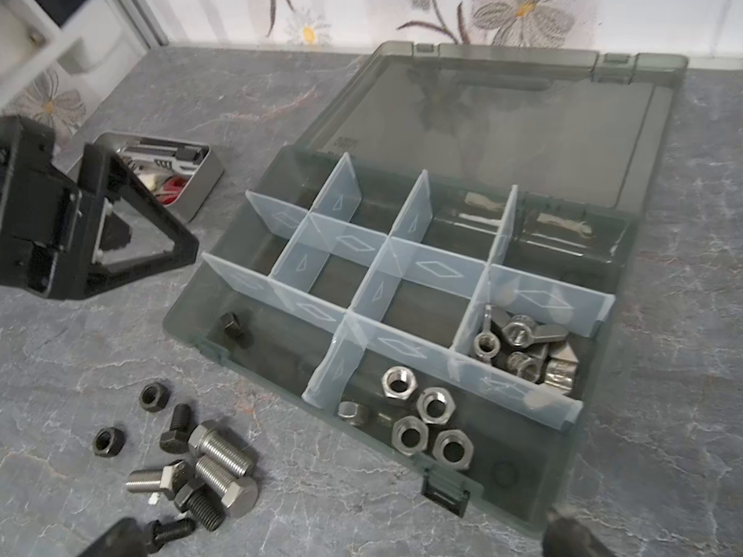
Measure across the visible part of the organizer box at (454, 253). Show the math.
Physical span: about 29.0 cm
Endpoints: (245, 194), (617, 300)
Apparent span = sqrt((617 - 245)^2 + (300 - 194)^2) = 387 px
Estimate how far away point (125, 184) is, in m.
0.201
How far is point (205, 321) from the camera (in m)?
0.371
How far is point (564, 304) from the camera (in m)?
0.270
